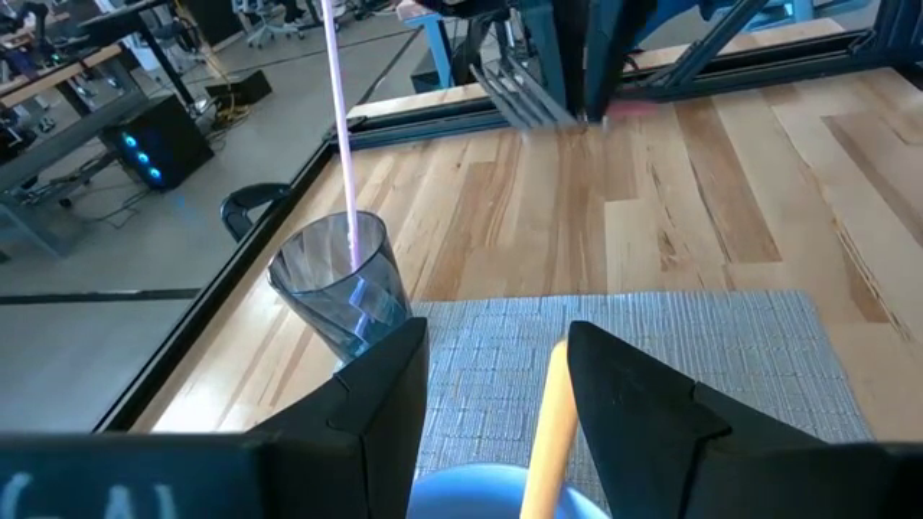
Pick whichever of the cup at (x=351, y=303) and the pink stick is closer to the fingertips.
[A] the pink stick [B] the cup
[B] the cup
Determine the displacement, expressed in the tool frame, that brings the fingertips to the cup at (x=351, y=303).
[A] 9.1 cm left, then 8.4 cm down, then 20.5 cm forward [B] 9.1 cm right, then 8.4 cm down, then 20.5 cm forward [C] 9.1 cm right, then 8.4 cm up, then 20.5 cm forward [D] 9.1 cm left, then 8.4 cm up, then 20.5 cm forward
[A] 9.1 cm left, then 8.4 cm down, then 20.5 cm forward
